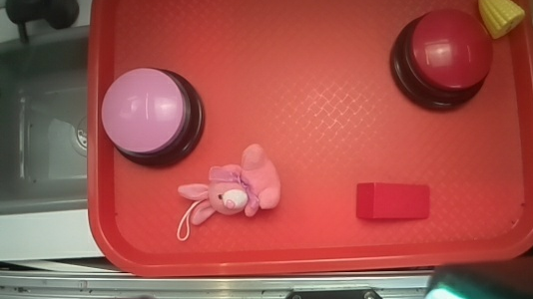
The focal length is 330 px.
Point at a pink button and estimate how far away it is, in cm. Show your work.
Location: (143, 105)
Edges: (102, 110), (186, 110)
Apparent size = 186 - 102 = 84 px
Physical size ~ 6.6 cm
Depth = focal length * physical size / apparent size = 330 * 6.6 / 84 = 25.9 cm
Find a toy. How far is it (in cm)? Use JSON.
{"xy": [250, 187], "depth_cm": 26.4}
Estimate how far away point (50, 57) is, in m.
0.290
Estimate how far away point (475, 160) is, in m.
0.298
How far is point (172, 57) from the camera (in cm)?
29.2
